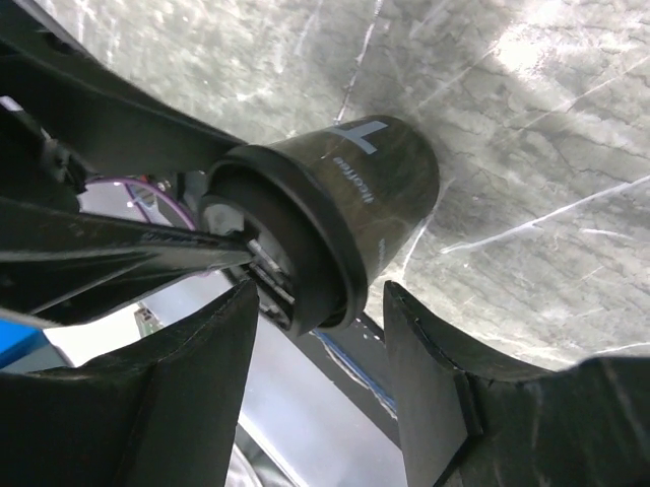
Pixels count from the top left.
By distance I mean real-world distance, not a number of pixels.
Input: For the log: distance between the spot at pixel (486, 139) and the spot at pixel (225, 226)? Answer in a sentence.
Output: The vector from the spot at pixel (486, 139) to the spot at pixel (225, 226) has a length of 127 millimeters.
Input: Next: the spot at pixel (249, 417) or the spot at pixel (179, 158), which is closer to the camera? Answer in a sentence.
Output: Weighing the spot at pixel (249, 417) against the spot at pixel (179, 158) for camera distance, the nearer is the spot at pixel (179, 158).
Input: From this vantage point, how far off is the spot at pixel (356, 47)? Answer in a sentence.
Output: The spot at pixel (356, 47) is at a depth of 209 millimeters.
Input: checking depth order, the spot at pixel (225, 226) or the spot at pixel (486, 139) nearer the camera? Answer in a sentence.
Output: Looking at the spot at pixel (225, 226) and the spot at pixel (486, 139), what sits nearer the lens is the spot at pixel (225, 226).
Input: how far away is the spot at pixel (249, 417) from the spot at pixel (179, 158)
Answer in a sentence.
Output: The spot at pixel (249, 417) lies at a distance from the spot at pixel (179, 158) of about 645 millimeters.
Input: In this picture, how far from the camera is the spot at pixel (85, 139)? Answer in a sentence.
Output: Along the camera's viewing axis, the spot at pixel (85, 139) is 163 millimeters out.
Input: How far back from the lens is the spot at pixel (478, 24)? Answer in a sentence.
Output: From the lens, the spot at pixel (478, 24) is about 167 millimeters away.
